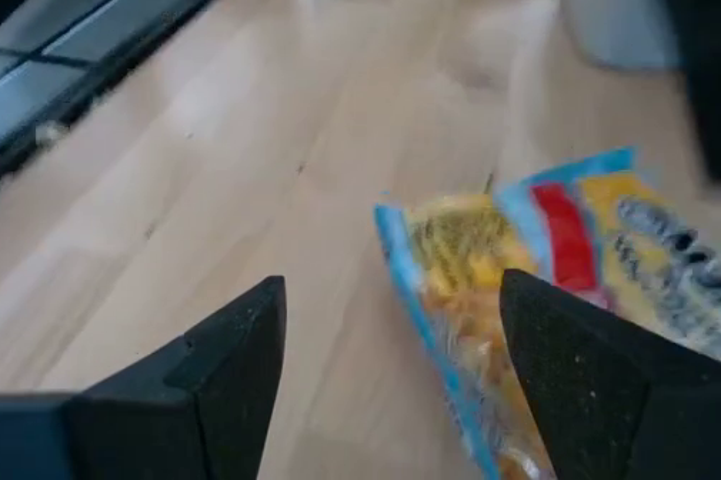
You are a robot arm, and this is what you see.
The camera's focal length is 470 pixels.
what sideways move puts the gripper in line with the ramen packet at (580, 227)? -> 73 mm right.
